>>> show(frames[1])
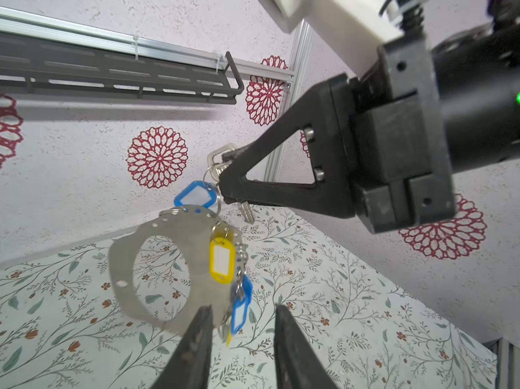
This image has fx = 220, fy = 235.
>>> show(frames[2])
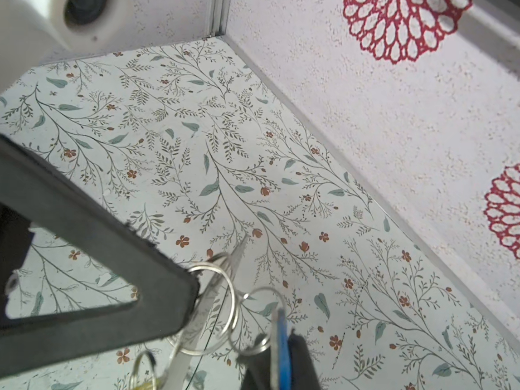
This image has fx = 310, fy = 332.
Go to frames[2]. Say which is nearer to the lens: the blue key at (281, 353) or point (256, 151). The blue key at (281, 353).
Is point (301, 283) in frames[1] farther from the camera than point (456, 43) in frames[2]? Yes.
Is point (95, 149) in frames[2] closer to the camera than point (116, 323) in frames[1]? No.
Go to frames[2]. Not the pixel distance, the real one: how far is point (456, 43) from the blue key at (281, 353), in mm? Approx. 478 mm.
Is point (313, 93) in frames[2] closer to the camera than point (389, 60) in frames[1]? No.
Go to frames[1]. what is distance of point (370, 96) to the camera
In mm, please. Approx. 96 mm.
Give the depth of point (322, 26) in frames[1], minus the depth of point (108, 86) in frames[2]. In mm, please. -426 mm.
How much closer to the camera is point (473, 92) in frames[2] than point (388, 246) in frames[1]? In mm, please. 273 mm.
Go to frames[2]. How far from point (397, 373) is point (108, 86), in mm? Approx. 614 mm.
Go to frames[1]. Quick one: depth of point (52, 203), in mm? Approx. 450 mm.
